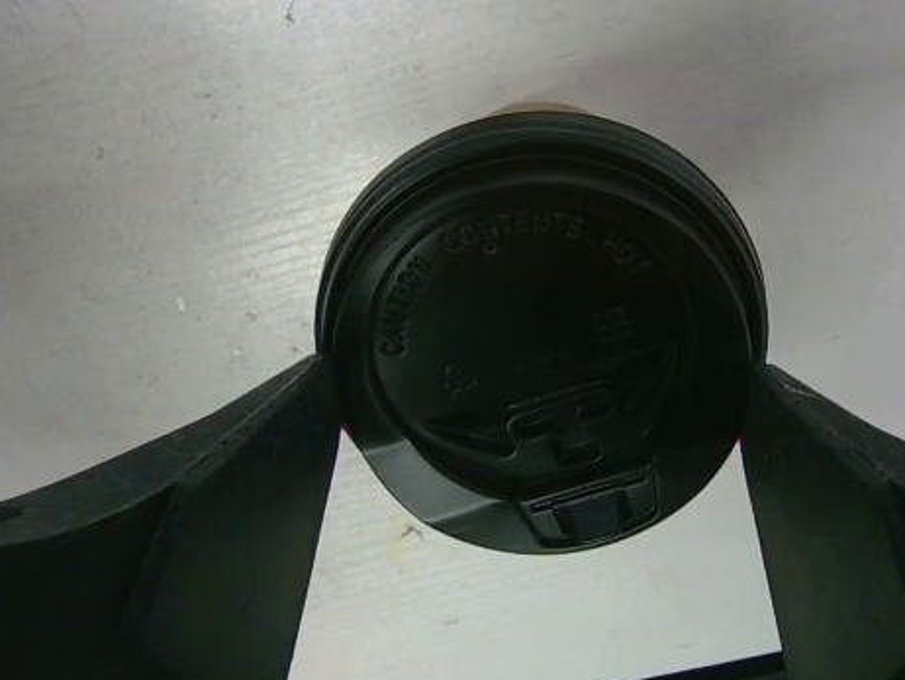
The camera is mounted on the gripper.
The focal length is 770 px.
The span of the black lid from edge to edge is 8 cm.
